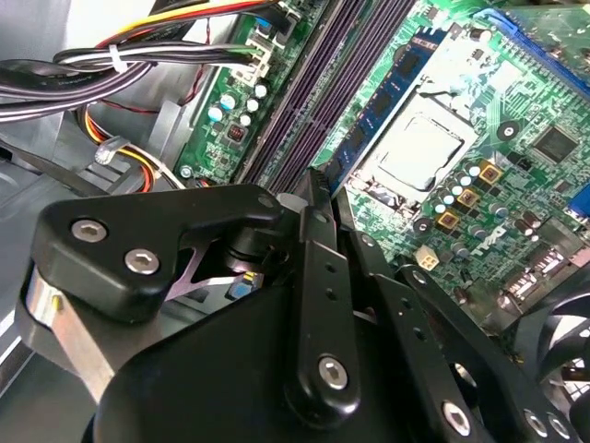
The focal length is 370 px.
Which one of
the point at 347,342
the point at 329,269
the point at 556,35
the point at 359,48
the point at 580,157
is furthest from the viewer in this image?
the point at 580,157

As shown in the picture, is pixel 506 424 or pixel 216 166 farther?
pixel 216 166

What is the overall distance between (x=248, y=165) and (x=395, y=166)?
8.5cm

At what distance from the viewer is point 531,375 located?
0.195 m

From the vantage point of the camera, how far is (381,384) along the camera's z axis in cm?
7.5

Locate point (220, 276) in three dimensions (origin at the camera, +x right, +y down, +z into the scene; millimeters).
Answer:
(-21, 17, 106)

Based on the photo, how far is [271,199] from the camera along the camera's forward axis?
118mm

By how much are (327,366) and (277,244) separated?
0.051 meters

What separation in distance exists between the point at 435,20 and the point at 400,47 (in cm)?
2.0

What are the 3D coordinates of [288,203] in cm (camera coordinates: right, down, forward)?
(-0.2, -0.6, 13.1)

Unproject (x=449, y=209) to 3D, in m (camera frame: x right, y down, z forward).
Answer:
(0.099, -0.006, 0.231)

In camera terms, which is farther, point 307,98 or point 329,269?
point 307,98

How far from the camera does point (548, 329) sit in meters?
0.202

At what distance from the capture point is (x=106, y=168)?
0.672 ft

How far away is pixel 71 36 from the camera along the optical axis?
0.203m

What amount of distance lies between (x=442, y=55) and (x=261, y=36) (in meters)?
0.093

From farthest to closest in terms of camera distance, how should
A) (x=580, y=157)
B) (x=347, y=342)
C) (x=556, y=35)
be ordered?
(x=580, y=157) > (x=556, y=35) > (x=347, y=342)

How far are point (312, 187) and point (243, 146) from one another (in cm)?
8.1

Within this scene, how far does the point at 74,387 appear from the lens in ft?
0.644

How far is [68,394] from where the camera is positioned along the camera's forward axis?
0.192 metres

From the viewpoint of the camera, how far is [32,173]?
22.7 cm

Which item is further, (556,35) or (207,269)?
(556,35)

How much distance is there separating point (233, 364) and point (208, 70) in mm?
174
